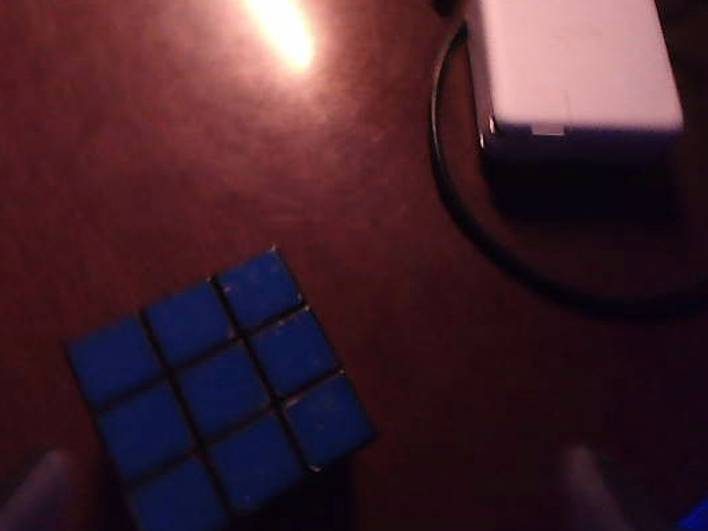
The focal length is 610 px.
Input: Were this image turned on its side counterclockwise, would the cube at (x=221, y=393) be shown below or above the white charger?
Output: below
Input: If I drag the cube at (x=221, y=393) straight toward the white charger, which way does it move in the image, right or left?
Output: right
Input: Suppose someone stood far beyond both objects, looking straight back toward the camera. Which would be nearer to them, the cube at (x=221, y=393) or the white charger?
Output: the white charger
